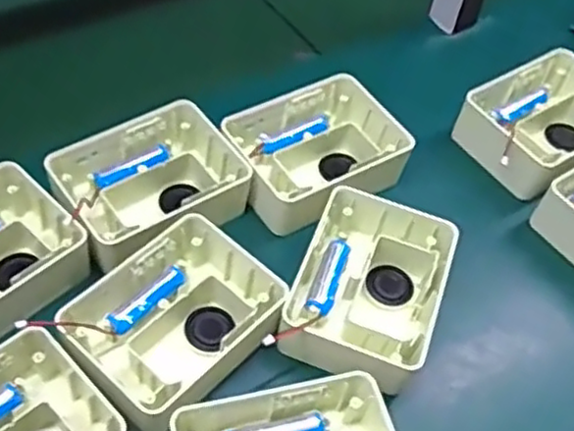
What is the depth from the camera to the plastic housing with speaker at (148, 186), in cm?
57.1
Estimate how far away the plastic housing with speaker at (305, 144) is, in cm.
60.5
